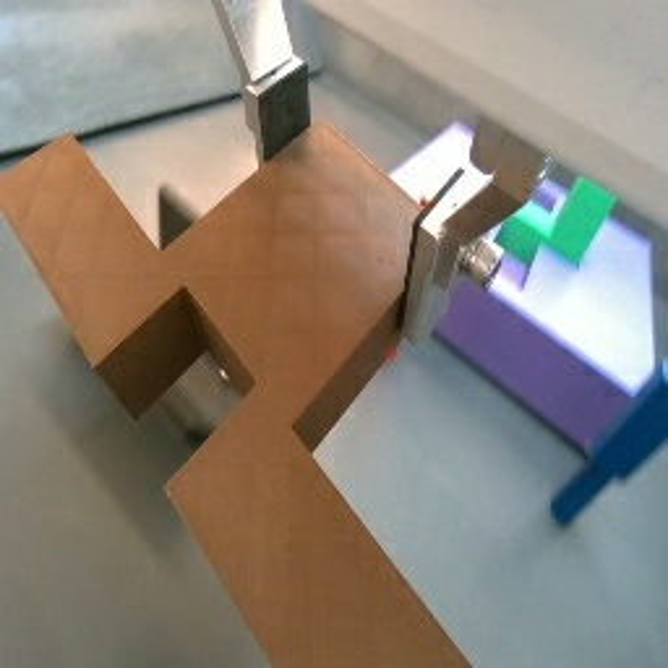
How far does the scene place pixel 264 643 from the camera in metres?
0.091

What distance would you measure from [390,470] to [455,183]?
0.553 feet

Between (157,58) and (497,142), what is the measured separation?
438 millimetres

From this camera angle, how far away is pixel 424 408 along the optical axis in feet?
0.956

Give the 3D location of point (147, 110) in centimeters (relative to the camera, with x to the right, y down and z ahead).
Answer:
(-18.2, -17.0, 41.1)

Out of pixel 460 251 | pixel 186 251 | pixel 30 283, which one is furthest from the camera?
pixel 30 283

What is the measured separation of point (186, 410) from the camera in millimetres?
208

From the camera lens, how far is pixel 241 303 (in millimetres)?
127

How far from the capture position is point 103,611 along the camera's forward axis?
175 millimetres

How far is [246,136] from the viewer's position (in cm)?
45.3

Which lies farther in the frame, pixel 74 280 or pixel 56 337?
pixel 56 337

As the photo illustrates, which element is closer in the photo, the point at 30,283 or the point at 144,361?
the point at 144,361

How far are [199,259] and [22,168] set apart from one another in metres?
0.075

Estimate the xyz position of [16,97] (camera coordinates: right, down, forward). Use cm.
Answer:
(-25.4, -14.5, 33.1)

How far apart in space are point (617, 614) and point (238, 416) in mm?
255

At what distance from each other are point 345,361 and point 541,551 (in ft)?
0.667

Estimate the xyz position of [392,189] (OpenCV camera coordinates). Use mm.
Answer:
(24, -40, 149)

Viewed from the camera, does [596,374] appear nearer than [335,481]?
No

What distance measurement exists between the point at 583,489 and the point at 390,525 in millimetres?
123

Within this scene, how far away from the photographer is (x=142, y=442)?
0.734 ft

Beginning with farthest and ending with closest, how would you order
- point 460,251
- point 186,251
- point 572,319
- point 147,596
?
point 572,319 → point 147,596 → point 186,251 → point 460,251

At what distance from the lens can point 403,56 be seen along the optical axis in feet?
0.256

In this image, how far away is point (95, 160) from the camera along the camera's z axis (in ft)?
1.175
